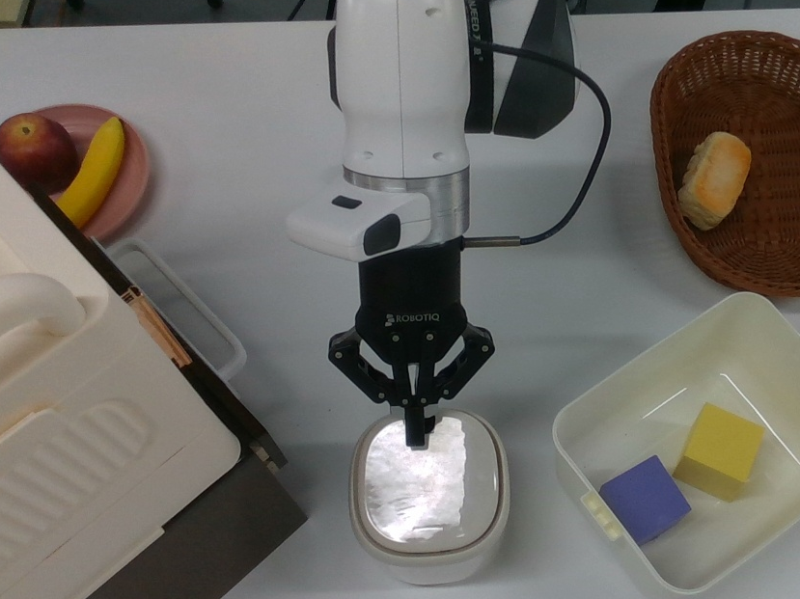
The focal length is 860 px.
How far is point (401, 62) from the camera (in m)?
0.534
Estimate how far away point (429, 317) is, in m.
0.645
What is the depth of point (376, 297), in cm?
61.5
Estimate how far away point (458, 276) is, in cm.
63.2
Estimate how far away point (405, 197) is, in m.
0.561
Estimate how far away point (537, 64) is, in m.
0.621
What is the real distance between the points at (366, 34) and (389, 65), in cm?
2.3
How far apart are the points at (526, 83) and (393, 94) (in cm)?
12.3
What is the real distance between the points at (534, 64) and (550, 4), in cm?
4.9
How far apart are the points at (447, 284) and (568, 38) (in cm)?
20.4
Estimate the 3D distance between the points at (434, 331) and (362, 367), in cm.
6.3
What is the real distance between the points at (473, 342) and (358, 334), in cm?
8.8
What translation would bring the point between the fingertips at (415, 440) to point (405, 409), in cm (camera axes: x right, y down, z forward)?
-0.5, -2.7, -2.2
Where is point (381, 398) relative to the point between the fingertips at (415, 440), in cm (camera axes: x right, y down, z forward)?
-2.2, -3.6, -3.7
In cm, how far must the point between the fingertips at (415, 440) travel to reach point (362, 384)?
7.4
